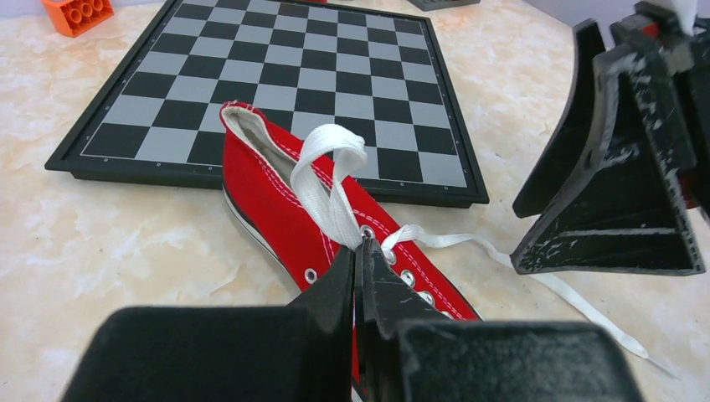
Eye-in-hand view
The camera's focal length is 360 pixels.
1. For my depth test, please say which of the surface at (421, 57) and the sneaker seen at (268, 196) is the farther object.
the surface at (421, 57)
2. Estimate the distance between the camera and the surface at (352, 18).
45.0 cm
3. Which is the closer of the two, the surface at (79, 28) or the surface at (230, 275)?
the surface at (230, 275)
